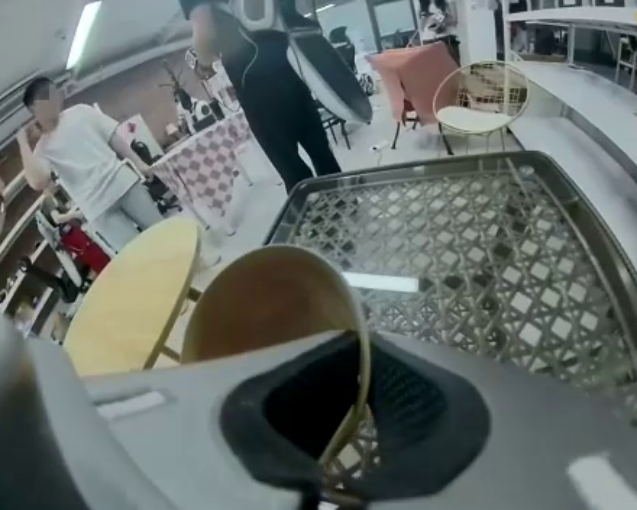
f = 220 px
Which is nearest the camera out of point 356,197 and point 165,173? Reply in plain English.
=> Point 356,197 is in front.
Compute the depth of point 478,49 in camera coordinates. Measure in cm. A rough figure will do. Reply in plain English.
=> Estimated at 206cm.
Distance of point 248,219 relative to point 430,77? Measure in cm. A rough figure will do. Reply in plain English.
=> It's about 180cm.
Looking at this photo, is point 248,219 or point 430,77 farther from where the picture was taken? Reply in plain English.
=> Looks like point 248,219.
